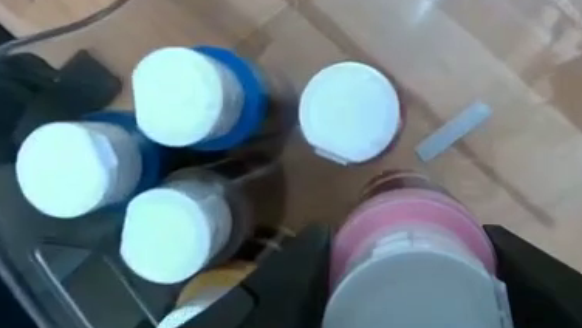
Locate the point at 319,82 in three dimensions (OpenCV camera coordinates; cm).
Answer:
(0.8, -2.1, 13.2)

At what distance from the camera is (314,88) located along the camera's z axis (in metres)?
0.132

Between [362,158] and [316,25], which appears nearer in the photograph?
[362,158]

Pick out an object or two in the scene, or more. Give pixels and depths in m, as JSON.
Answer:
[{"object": "small pink paint bottle", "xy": [412, 237], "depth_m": 0.078}]

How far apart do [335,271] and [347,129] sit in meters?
0.051

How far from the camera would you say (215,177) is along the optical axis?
16.8 cm

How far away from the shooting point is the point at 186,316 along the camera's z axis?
0.142 metres

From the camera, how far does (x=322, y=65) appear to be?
0.234 m

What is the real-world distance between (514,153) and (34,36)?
23.1cm

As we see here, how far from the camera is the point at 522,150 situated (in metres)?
0.222

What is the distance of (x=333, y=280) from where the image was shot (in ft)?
0.295

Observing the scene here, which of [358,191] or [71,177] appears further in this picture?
[358,191]

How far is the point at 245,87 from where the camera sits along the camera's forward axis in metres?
0.157

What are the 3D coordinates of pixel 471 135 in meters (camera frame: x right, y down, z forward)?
(0.084, -0.013, 0.225)

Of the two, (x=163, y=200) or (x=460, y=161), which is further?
(x=460, y=161)

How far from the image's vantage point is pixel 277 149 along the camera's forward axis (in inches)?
9.54

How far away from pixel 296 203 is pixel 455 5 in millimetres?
118
